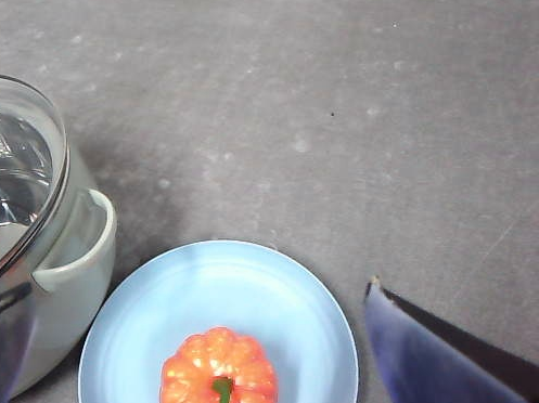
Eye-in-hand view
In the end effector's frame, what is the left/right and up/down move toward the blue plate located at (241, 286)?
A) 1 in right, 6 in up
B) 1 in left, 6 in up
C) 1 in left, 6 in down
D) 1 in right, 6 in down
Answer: D
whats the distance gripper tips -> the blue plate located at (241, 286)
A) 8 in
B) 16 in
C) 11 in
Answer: C
